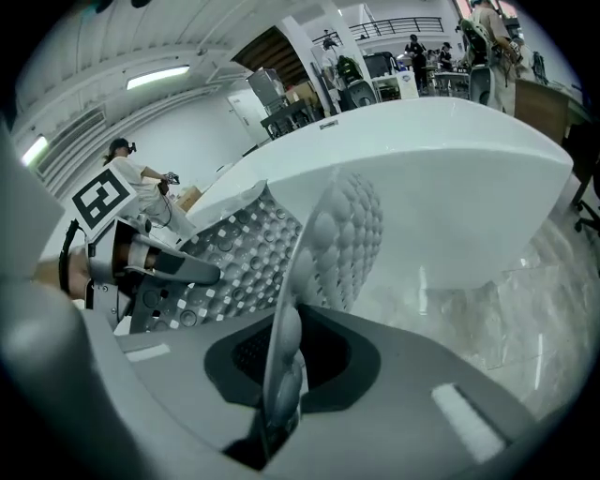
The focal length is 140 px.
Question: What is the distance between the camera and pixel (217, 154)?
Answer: 309.9 cm.

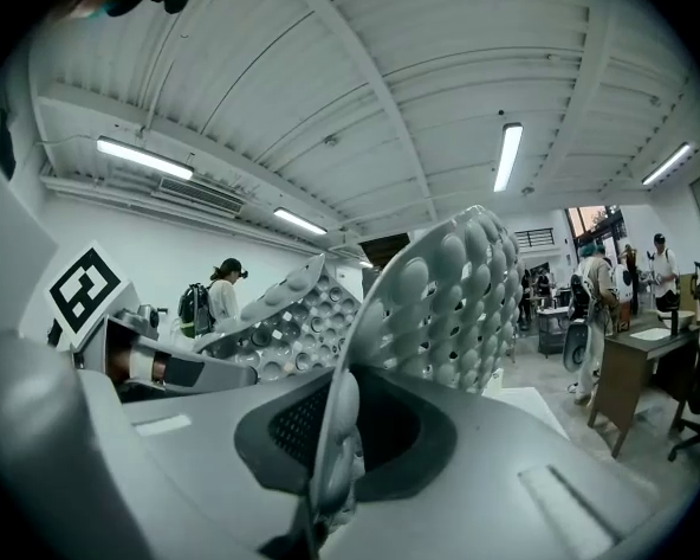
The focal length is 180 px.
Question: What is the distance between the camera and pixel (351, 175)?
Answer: 222.9 cm.

